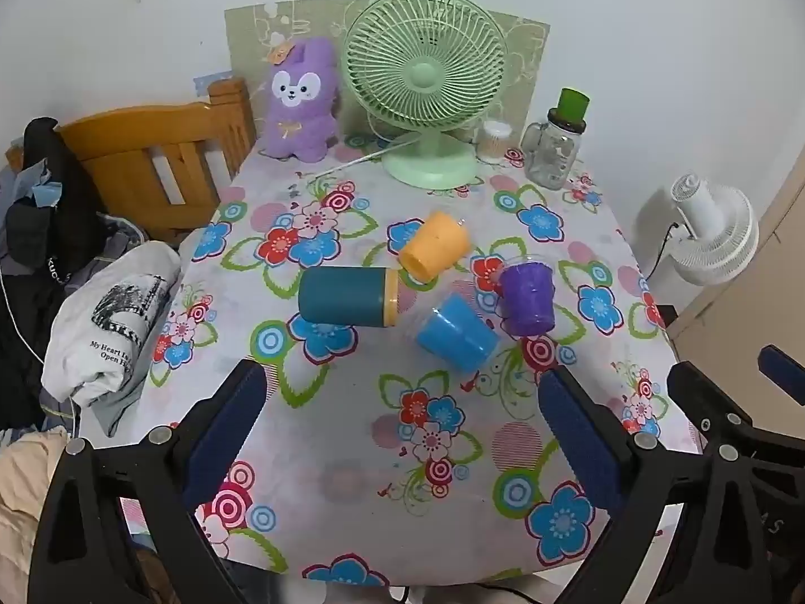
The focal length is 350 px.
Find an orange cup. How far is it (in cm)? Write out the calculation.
Position in the image: (441, 242)
Opposite edges: (409, 273), (462, 221)
Span in pixels = sqrt((462 - 409)^2 + (273 - 221)^2) = 74 px
Real span: about 9.3 cm
Depth = focal length * real span / span in pixels = 350 * 9.3 / 74 = 44.0 cm
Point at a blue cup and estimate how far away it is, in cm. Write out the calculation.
Position in the image: (454, 334)
Opposite edges: (440, 358), (477, 314)
Span in pixels = sqrt((477 - 440)^2 + (358 - 314)^2) = 57 px
Real span: about 5.8 cm
Depth = focal length * real span / span in pixels = 350 * 5.8 / 57 = 35.6 cm
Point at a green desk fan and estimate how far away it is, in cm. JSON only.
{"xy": [423, 60], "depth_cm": 36.7}
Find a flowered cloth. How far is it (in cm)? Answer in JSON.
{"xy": [379, 468], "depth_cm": 29.6}
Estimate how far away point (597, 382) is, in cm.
36.0
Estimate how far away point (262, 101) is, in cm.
60.8
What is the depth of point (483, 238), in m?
0.51
